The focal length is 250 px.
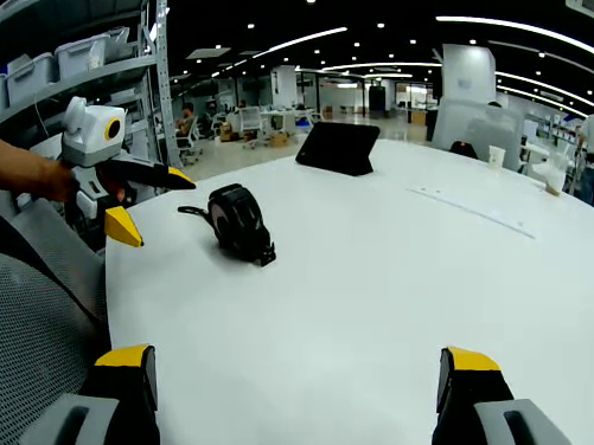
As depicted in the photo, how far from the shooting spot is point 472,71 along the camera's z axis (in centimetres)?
314.7

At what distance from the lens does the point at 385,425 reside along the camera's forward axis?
12.4cm

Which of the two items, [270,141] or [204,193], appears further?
[270,141]

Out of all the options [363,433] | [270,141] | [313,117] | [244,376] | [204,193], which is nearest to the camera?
[363,433]

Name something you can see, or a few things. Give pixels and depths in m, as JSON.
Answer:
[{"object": "tape measure", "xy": [242, 223], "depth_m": 0.294}]

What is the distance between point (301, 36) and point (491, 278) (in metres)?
5.51

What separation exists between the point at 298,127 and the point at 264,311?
4716 mm

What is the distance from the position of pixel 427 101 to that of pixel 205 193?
566.1cm

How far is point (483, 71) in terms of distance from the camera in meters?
3.01

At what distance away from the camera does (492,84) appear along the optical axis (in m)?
3.00

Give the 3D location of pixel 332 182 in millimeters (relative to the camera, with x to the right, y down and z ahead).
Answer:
(80, -89, 555)

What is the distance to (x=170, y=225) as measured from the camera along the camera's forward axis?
0.42 meters

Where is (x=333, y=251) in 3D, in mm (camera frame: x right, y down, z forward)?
(47, 37, 319)

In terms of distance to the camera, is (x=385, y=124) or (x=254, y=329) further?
(x=385, y=124)

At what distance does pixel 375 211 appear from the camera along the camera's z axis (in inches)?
16.42

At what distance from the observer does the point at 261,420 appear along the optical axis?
13.5cm

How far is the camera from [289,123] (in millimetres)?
4420

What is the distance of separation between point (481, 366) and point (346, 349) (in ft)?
0.43
